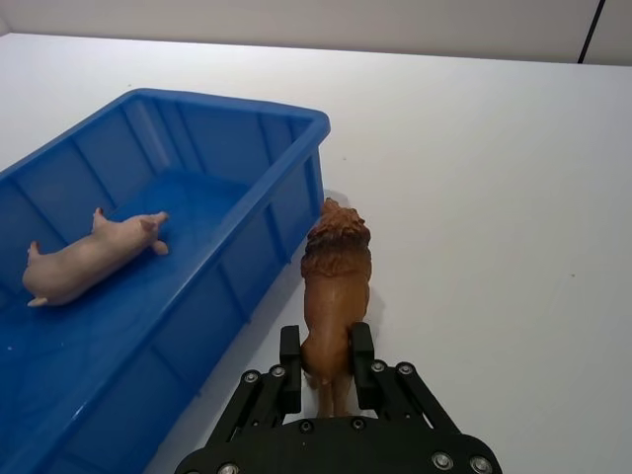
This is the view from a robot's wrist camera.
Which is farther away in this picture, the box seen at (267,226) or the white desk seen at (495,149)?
white desk
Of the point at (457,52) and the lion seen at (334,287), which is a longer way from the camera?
point at (457,52)
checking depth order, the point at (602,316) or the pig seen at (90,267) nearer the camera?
point at (602,316)
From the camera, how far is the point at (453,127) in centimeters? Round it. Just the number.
35
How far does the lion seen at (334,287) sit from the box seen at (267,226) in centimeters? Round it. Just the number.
7
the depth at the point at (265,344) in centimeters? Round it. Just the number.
22
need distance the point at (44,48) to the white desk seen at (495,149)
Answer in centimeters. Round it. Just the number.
73
